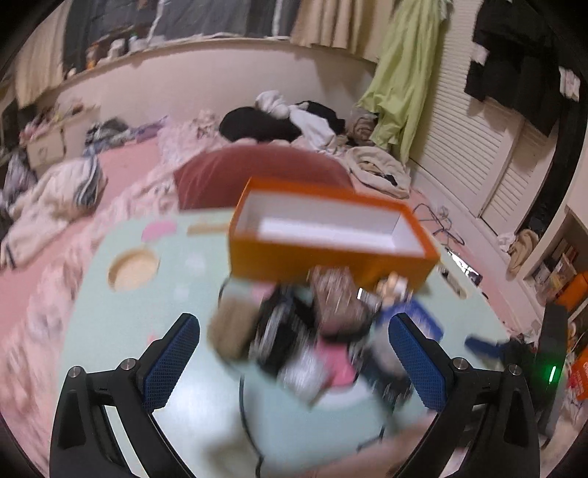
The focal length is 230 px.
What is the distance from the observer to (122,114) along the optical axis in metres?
0.936

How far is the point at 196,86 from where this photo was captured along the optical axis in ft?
3.224

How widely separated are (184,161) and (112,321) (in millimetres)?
627

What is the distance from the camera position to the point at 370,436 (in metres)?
0.137

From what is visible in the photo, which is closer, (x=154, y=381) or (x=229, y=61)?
(x=154, y=381)

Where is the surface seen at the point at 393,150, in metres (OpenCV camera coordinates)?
(0.487, -0.485, 0.959)

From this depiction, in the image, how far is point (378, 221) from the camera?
334 millimetres

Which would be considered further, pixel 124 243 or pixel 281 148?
pixel 281 148

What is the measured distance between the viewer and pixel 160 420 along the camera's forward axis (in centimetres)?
12.2

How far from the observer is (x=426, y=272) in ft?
0.786

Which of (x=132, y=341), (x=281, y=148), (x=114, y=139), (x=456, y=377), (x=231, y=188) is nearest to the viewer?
(x=456, y=377)

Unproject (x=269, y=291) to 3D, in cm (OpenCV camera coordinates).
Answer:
(-2.8, 4.6, 24.5)

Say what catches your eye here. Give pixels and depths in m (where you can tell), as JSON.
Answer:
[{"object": "brown fur ball", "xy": [232, 331], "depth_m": 0.169}, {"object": "red cushion", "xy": [258, 173]}, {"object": "orange box", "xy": [323, 257], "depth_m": 0.217}]

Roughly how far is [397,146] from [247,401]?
1.125 m

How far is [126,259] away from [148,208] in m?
0.291

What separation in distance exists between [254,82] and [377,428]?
147.2cm

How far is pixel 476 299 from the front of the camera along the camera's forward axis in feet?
0.895

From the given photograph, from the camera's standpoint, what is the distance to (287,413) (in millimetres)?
151
